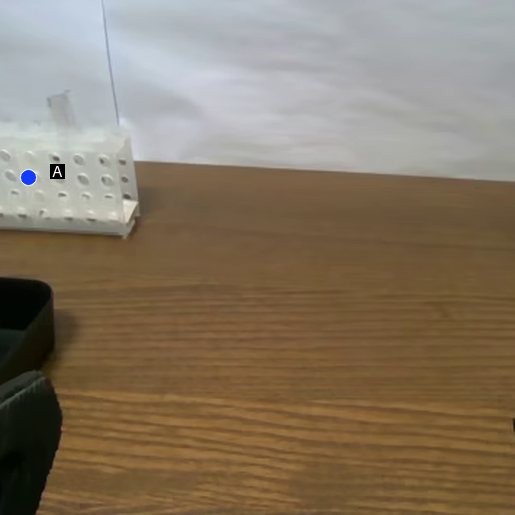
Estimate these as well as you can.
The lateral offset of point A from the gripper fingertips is 9.7 inches left.
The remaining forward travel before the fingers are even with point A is 13.5 inches.
